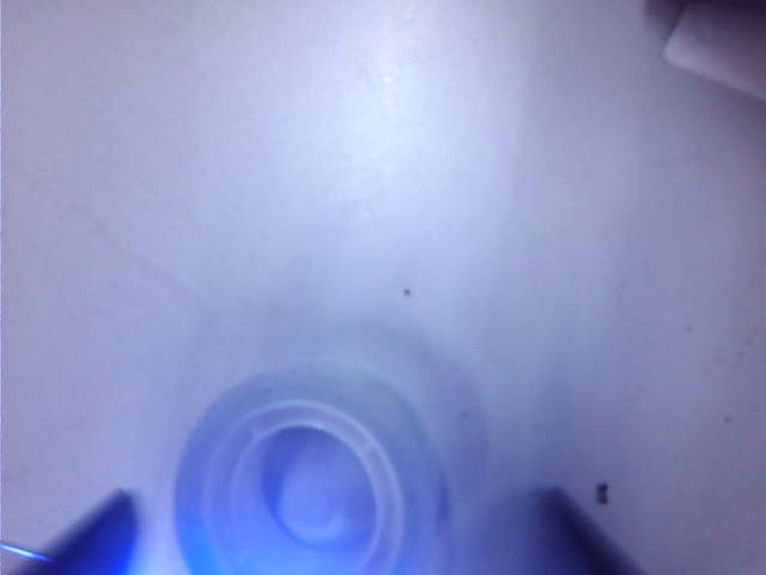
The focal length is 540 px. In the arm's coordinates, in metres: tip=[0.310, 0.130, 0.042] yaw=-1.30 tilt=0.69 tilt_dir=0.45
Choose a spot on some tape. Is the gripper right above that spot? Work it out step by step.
Tape: pixel (312, 474)
Going straight down, the gripper lands at: (359, 477)
Gap right in the image ≈ -0.009 m
Gap up in the image ≈ 0.000 m
Image right, in the arm's axes = (cos(yaw), sin(yaw)) = (cos(-1.30), sin(-1.30)) = (0.267, -0.964)
Image up, in the arm's axes = (-sin(yaw), cos(yaw)) = (0.964, 0.267)
Move = gap right × image right + gap up × image up = -0.009 × (0.267, -0.964) + 0.000 × (0.964, 0.267) = (-0.002, 0.009) m
Goal = tip + move = (0.310, 0.130) + (-0.002, 0.009) = (0.308, 0.139) m
Length of the move = √((-0.002)² + 0.009²) = 0.009 m
Lined up (within 0.02 m)? 0.009 < 0.02, so yes
